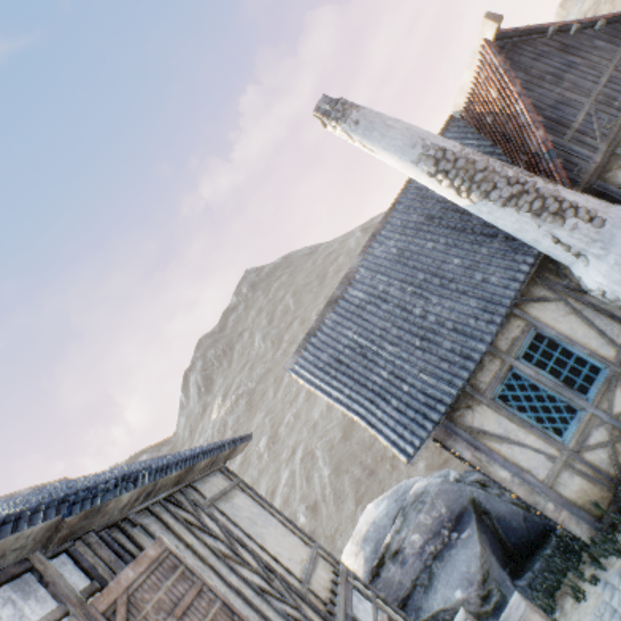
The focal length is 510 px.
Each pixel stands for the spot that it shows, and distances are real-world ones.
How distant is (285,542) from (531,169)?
8297mm

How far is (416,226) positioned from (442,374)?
3779 mm

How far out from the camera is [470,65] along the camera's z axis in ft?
36.2

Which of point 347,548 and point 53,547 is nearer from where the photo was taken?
point 53,547

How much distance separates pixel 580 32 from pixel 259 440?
65.6 m

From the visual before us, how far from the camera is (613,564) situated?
30.3 feet

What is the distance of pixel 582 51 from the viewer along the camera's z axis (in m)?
10.2

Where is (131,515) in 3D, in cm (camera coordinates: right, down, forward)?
(-215, 236, 610)

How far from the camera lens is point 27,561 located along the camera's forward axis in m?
4.21

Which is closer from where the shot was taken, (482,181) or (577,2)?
(482,181)

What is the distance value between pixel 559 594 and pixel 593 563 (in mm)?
1113

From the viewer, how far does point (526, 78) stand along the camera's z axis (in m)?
10.2

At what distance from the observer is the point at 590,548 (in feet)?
33.1

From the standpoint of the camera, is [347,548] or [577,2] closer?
[347,548]

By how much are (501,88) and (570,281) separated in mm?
3992

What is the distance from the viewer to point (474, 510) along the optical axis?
11683mm

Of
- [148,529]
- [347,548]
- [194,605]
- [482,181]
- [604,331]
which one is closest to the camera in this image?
[194,605]

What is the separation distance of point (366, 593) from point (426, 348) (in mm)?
4335

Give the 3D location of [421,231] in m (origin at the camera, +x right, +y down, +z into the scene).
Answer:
(2.44, -1.91, 12.03)

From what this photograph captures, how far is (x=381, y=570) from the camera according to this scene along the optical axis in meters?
11.6

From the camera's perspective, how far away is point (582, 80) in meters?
10.1

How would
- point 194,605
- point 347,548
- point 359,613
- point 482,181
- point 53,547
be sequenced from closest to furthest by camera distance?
point 53,547, point 194,605, point 359,613, point 482,181, point 347,548

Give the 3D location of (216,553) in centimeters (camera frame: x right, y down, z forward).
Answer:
(-127, 304, 690)
